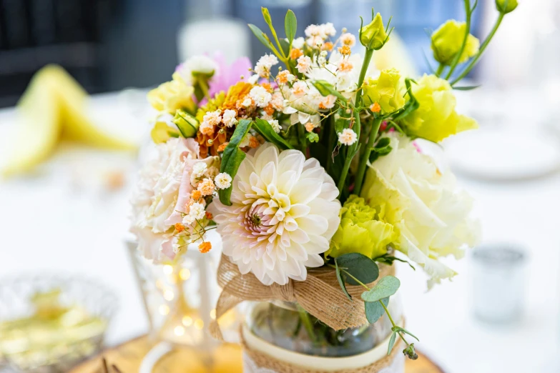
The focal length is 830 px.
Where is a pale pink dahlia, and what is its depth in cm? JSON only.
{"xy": [278, 214], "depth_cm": 47.7}
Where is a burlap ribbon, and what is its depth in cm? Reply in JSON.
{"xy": [300, 292], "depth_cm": 52.2}
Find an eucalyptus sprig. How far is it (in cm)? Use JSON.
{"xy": [373, 294], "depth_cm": 48.0}
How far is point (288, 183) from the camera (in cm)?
48.2
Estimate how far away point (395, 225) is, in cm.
51.2
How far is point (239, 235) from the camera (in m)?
0.496
